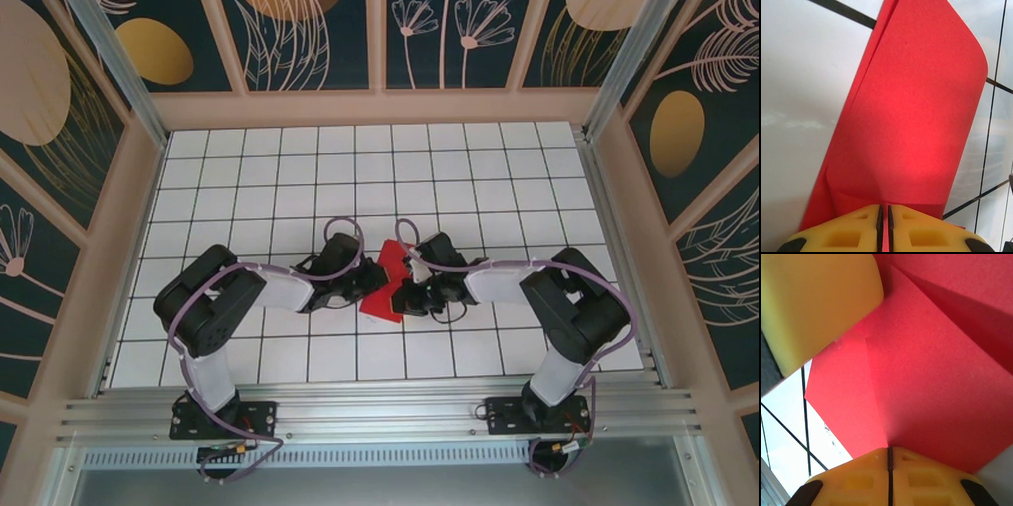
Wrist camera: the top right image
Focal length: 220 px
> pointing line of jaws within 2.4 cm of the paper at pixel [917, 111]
No
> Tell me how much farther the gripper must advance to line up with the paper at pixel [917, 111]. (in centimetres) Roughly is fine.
3
